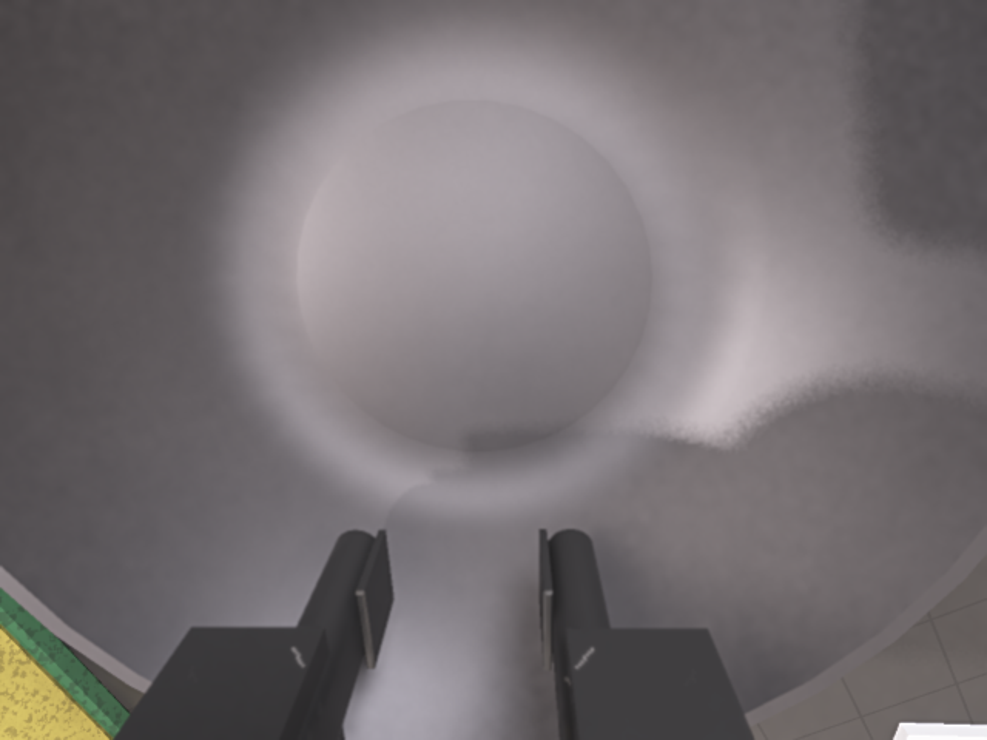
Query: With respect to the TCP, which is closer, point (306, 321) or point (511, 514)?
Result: point (511, 514)
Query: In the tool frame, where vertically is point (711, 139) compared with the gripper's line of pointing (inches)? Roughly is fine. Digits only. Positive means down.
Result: -3
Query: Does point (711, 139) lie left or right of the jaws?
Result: right
